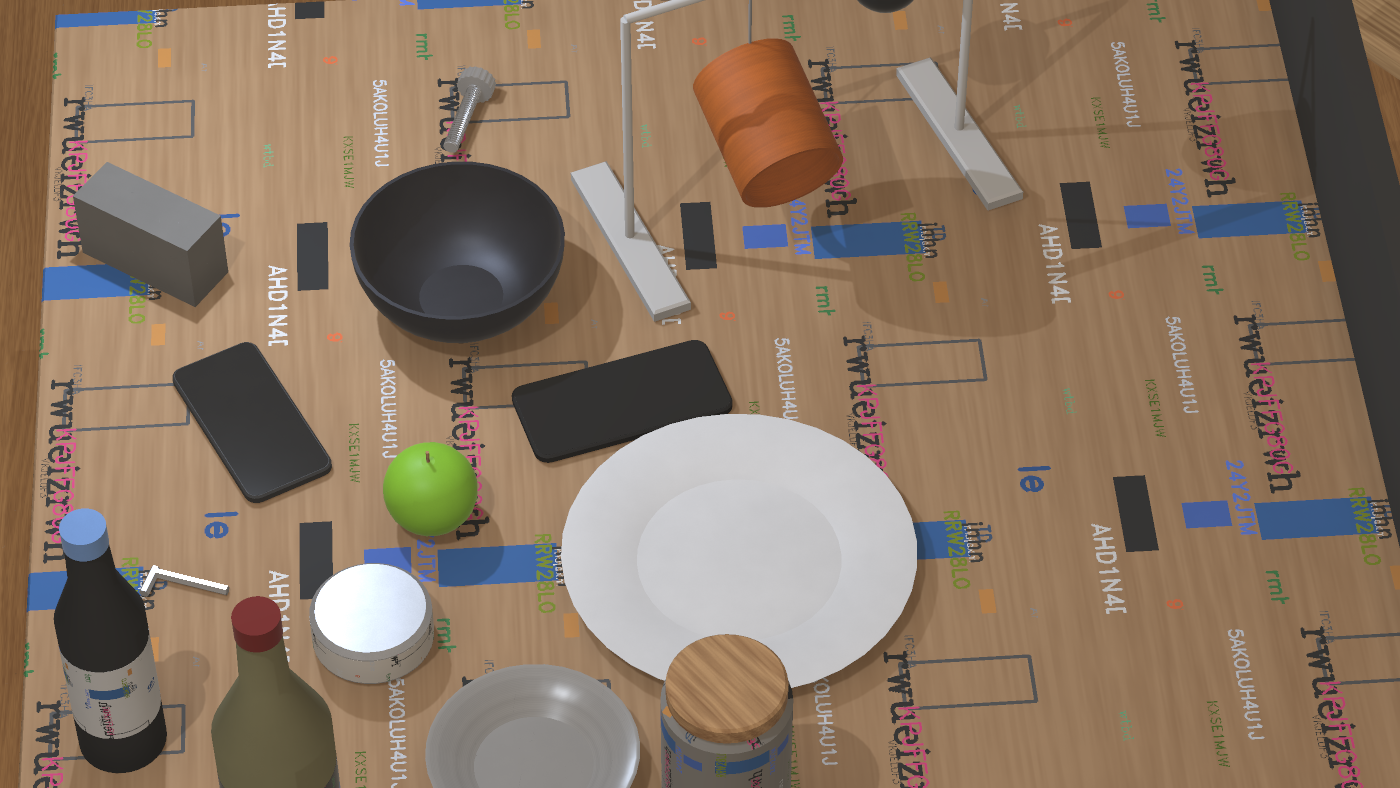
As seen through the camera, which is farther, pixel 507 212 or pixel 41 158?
pixel 41 158

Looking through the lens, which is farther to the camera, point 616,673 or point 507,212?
point 507,212

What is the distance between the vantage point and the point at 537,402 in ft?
9.460

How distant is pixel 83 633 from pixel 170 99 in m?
0.655

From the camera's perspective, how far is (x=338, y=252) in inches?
117.77

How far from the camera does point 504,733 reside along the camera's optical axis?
8.846ft

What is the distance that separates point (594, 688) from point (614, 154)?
1.727 feet

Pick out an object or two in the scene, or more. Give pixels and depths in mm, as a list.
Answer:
- plate [740, 545]: 2802 mm
- mug [767, 123]: 2864 mm

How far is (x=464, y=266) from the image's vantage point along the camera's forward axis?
297.6 centimetres

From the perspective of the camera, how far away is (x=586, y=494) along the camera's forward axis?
2820mm

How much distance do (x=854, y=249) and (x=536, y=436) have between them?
304mm

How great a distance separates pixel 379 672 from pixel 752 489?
311 mm

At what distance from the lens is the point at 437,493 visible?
9.085 ft

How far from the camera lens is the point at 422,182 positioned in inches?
116.67

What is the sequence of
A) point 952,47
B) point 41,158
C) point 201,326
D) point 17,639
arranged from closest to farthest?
1. point 201,326
2. point 952,47
3. point 17,639
4. point 41,158

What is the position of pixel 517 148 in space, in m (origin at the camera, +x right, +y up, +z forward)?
(-0.142, 0.191, 3.062)

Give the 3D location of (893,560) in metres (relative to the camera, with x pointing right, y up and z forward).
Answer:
(0.136, -0.117, 2.783)

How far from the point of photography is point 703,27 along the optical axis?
3149mm
